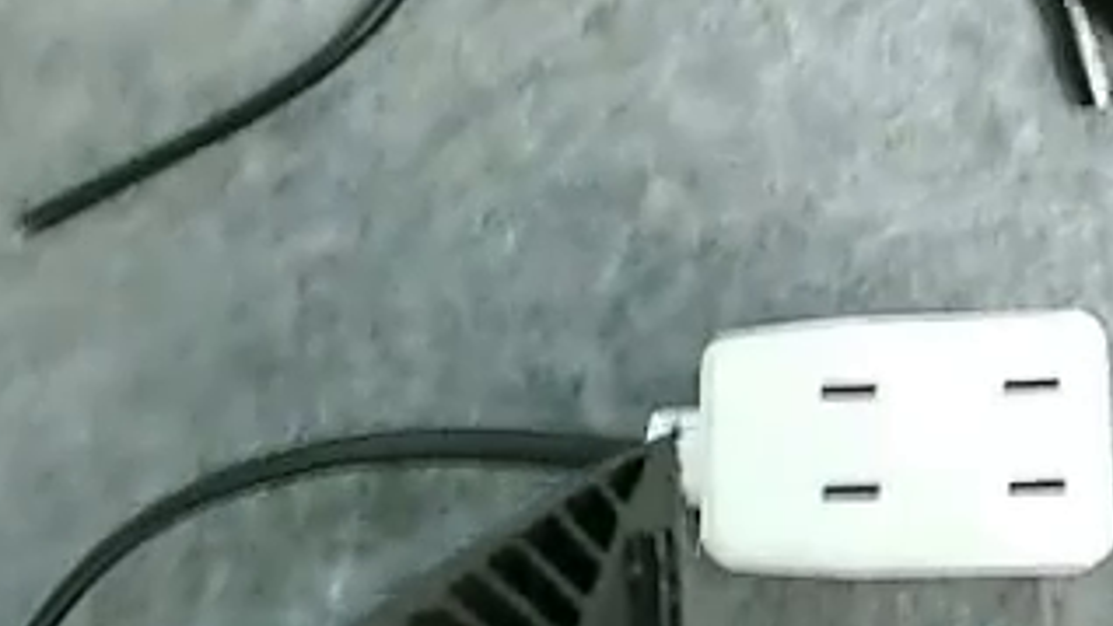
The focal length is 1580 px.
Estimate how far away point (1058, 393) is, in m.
0.186
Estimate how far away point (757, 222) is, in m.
0.211
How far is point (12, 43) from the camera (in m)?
0.233
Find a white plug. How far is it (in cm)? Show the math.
Pixel: (852, 449)
Edges: (885, 320), (894, 575)
Span in pixels = sqrt((894 - 885)**2 + (575 - 320)**2) = 255 px
Physical span ~ 3.0 cm
Distance from the camera = focal length * physical span / span in pixels = 1580 * 3.0 / 255 = 18.6 cm
